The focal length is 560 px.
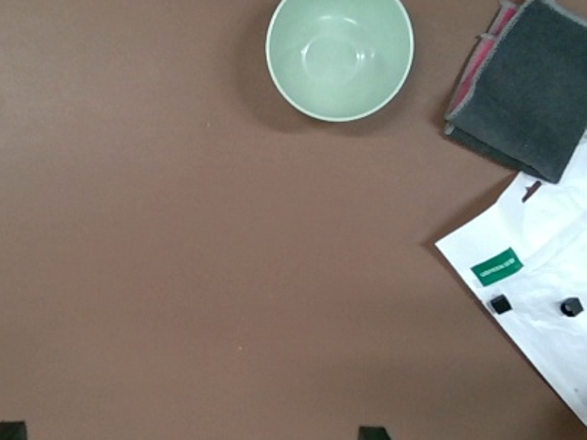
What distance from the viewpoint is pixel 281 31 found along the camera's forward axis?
1.596 feet

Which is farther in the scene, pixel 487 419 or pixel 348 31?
pixel 487 419

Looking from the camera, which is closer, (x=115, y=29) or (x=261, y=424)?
(x=115, y=29)

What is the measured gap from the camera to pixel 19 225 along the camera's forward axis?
1.674 ft

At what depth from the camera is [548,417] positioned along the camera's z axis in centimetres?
57.0

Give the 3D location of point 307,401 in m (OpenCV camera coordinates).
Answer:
(0.013, 0.178, 0.549)

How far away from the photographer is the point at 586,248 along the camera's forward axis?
55.2 cm

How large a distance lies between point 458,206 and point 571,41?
0.17 metres

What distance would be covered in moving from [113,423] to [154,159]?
0.26 m

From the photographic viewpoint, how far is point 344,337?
546 mm

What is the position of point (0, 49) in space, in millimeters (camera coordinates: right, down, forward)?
(-271, -158, 495)

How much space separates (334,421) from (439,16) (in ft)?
1.30

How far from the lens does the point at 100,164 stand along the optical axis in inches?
20.17

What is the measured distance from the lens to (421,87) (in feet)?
1.74

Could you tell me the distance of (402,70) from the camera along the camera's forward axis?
486mm

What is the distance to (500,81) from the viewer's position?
518 mm

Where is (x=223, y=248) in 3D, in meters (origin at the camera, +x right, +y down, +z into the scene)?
(-0.067, 0.027, 0.529)

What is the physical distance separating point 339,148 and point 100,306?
0.27 metres

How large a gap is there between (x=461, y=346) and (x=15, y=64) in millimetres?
500

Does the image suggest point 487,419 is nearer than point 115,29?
No

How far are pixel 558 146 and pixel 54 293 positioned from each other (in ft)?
1.60
